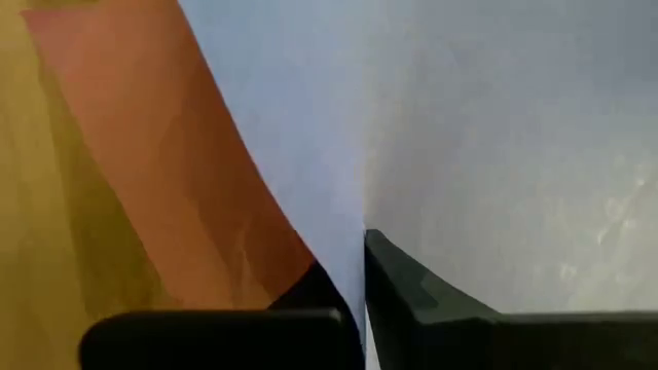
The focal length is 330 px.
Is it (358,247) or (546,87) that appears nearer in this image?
(358,247)

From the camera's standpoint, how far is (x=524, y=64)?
13.0 centimetres

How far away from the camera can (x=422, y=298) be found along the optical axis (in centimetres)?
6.2

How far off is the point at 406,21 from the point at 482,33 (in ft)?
0.099

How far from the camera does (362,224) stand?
116 mm

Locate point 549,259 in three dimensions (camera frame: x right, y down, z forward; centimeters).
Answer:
(9.2, 3.1, 13.8)

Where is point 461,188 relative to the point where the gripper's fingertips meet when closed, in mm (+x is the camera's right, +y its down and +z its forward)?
(37, -18, 12)

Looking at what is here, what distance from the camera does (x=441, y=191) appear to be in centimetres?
12.0

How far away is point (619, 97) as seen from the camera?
14.0 cm

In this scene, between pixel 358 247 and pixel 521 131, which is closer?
pixel 358 247

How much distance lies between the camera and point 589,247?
0.142 meters

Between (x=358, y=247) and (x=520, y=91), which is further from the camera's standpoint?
(x=520, y=91)

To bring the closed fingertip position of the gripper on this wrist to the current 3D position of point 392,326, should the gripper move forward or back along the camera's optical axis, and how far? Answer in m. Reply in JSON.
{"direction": "back", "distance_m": 0.039}

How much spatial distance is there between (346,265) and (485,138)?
3.11 inches

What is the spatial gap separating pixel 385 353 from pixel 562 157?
109 millimetres

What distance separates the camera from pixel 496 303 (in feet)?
0.425

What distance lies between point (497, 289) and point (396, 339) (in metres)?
0.083

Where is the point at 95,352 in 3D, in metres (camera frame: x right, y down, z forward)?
(-0.025, 0.018, 0.035)

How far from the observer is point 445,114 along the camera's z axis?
122mm

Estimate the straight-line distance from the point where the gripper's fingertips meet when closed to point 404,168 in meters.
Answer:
0.032

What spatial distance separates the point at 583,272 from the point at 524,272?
3.0 centimetres

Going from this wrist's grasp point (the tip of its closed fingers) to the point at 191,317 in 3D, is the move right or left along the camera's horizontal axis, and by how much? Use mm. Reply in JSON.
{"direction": "left", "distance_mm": 25}

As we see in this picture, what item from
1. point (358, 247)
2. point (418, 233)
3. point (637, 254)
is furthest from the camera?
point (637, 254)

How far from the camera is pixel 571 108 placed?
134mm

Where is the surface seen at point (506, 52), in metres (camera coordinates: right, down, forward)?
(0.068, -0.051, 0.127)

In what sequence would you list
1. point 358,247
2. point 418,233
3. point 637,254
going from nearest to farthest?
1. point 358,247
2. point 418,233
3. point 637,254

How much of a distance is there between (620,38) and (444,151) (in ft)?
0.321
